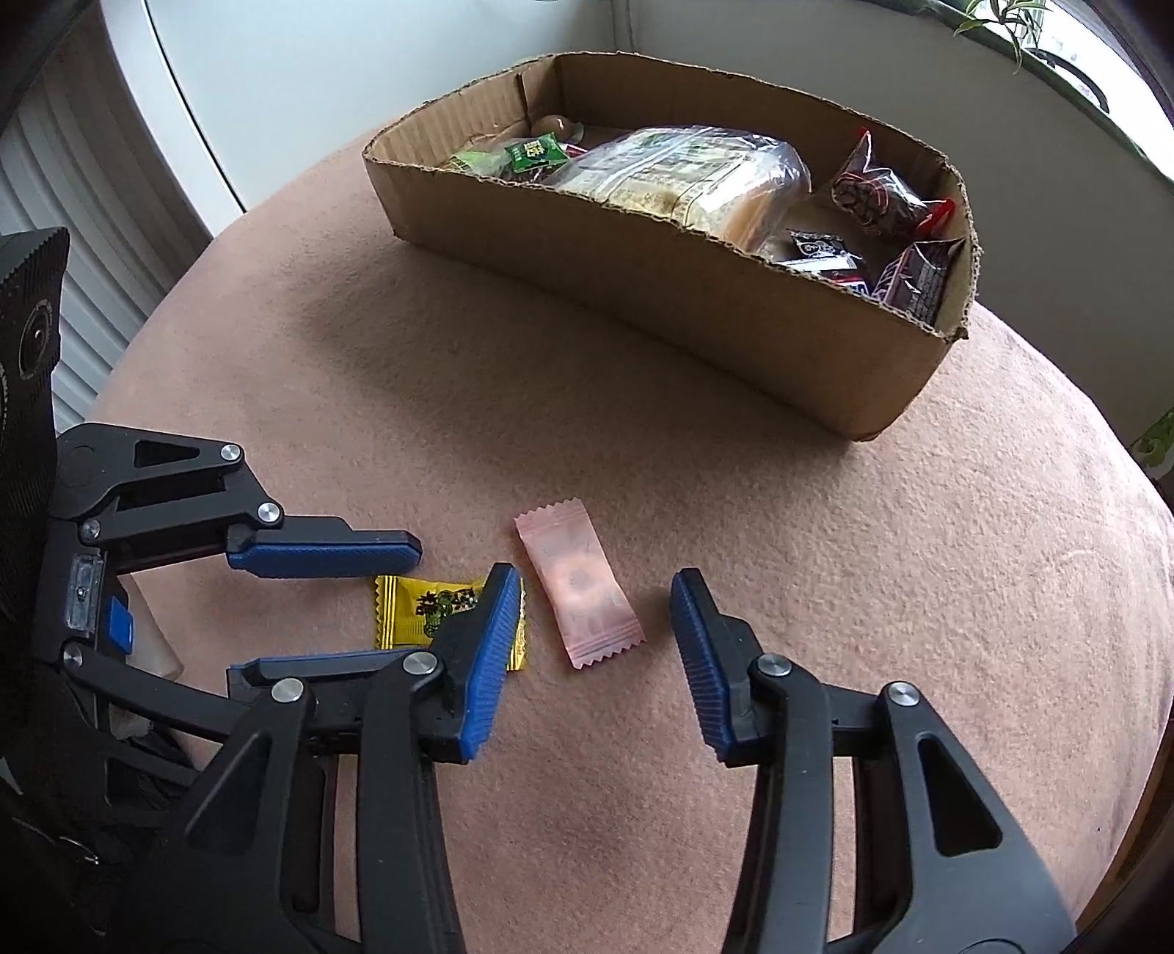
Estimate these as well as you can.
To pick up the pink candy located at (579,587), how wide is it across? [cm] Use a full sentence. Width-wise, the pink candy located at (579,587) comes in at 2 cm.
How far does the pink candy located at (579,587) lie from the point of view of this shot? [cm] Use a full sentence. From the viewpoint of this photo, the pink candy located at (579,587) is 13 cm away.
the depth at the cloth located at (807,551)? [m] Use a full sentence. Seen from the camera, the cloth located at (807,551) lies at a depth of 0.13 m.
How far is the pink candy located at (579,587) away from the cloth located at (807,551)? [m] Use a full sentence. Taking depth into account, the pink candy located at (579,587) and the cloth located at (807,551) are 0.07 m apart.
